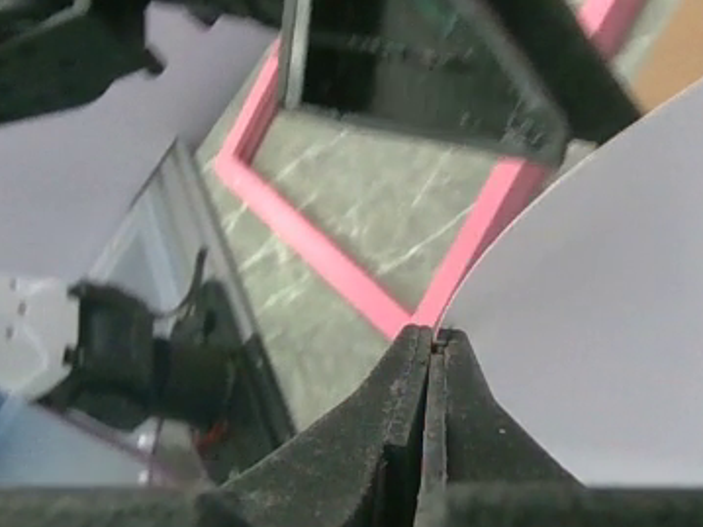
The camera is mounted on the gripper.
<question>What distance separates the spot at (433, 85) from the camera? In centimetres, please. Number only.</question>
<answer>24.3</answer>
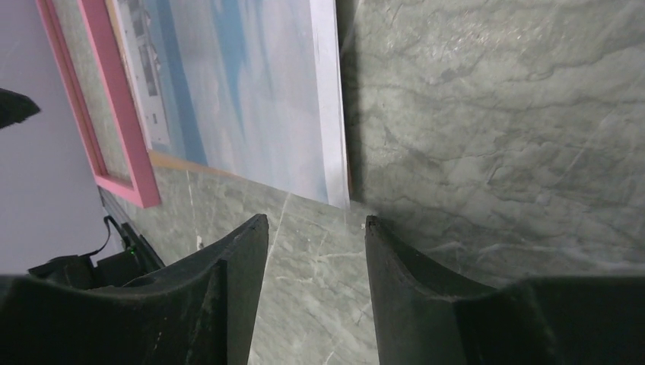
<question>What distance separates the spot at (587, 33) from the camera? In centimetres, please. Number only.</question>
<answer>8.1</answer>
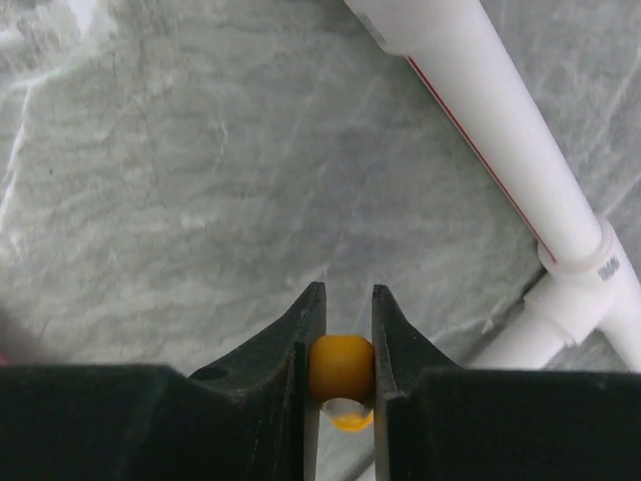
<question>What distance separates the spot at (614, 265) from the camera? In centimetres, please. Number only.</question>
<answer>17.8</answer>
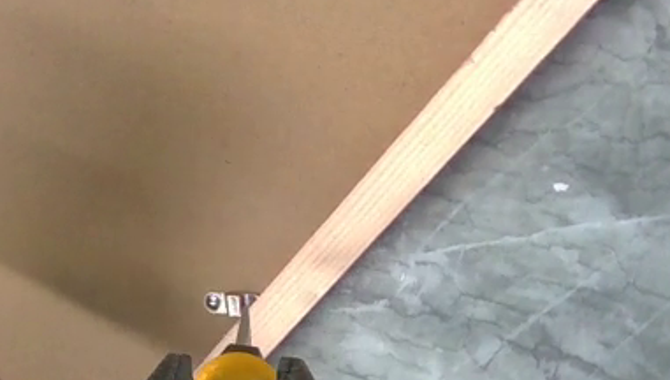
<question>What distance separates the spot at (611, 124) from the camera? In centimetres, please. Number only.</question>
<answer>22.6</answer>
